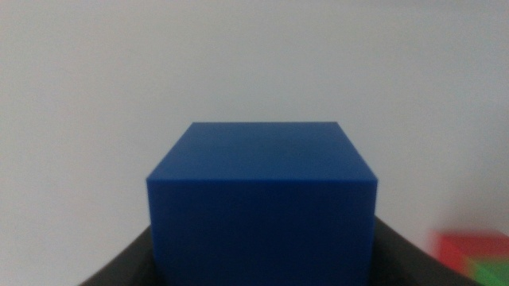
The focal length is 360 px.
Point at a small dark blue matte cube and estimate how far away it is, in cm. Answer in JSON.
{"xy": [262, 187], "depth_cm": 9.1}
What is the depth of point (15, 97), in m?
0.28
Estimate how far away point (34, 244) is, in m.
0.28
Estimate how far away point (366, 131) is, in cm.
26.1
